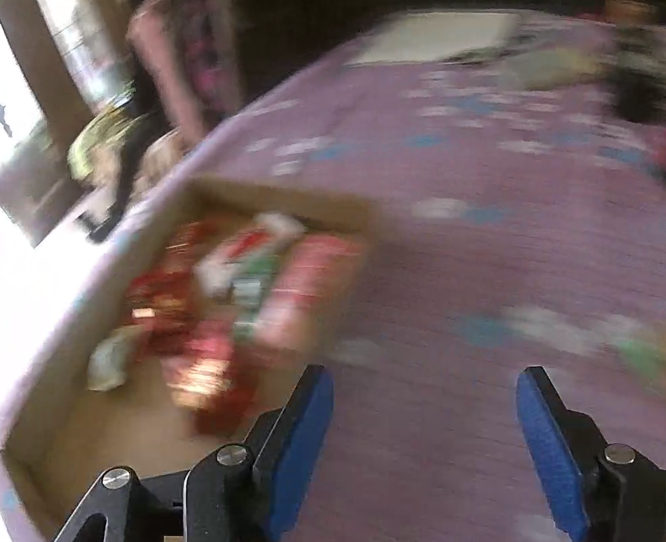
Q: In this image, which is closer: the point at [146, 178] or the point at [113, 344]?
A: the point at [113, 344]
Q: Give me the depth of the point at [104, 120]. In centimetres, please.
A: about 199.7 cm
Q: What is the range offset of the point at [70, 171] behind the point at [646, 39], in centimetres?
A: about 228.2 cm
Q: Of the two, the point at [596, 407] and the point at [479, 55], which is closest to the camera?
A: the point at [596, 407]
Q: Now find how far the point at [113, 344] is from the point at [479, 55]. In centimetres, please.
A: about 47.4 cm
